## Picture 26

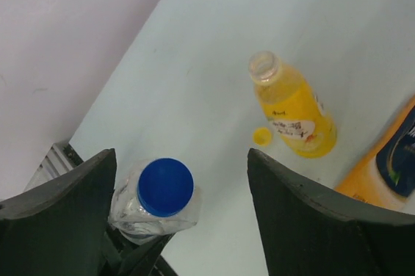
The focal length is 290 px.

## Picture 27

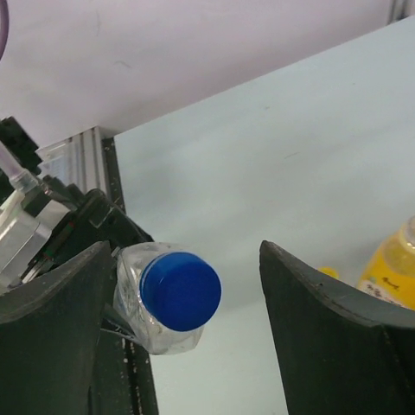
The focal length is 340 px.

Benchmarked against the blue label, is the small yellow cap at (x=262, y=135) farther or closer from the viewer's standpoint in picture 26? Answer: farther
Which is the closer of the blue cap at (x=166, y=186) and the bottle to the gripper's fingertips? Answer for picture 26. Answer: the blue cap
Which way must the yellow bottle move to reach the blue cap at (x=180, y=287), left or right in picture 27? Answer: left
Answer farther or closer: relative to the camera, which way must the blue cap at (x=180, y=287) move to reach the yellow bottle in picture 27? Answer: farther
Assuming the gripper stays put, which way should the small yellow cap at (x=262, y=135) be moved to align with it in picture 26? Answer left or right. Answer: left
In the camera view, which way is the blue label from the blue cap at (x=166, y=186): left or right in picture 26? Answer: right
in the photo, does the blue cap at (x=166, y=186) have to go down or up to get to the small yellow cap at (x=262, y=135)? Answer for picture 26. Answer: up
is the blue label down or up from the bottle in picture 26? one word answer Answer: down
